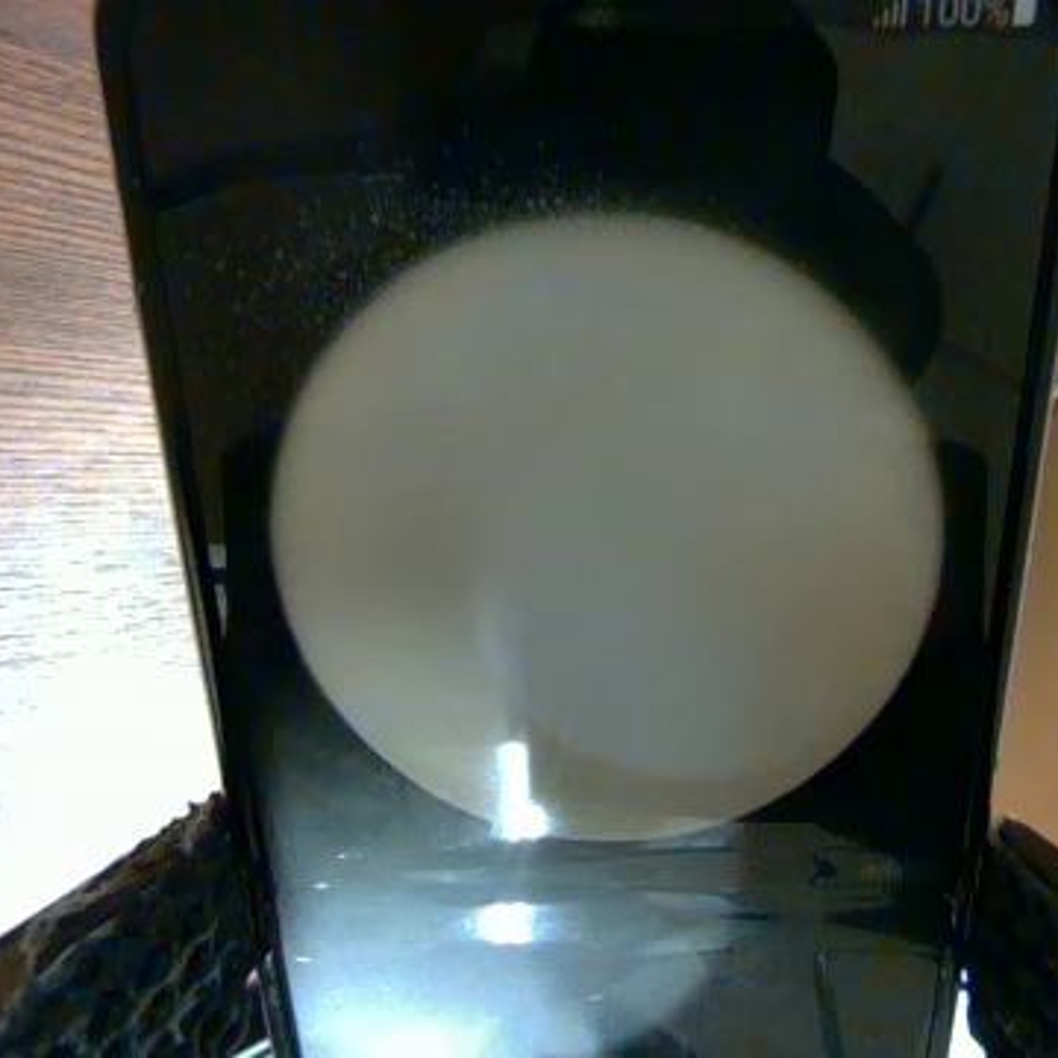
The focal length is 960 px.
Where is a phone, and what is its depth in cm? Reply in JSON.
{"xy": [342, 133], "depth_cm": 7.6}
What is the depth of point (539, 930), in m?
0.10
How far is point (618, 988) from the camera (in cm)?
10.6
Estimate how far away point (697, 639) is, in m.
0.09
